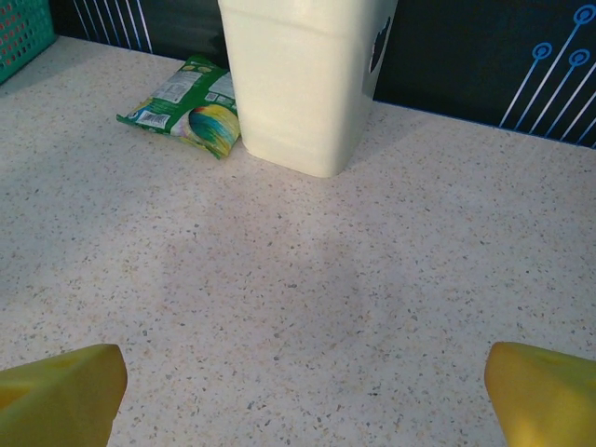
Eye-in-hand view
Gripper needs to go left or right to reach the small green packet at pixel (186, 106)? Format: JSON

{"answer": "left"}

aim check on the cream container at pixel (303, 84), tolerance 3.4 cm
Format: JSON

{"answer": false}

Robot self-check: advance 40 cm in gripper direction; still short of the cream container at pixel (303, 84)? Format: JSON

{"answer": false}

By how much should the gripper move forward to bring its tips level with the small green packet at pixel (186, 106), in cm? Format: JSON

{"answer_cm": 35.5}

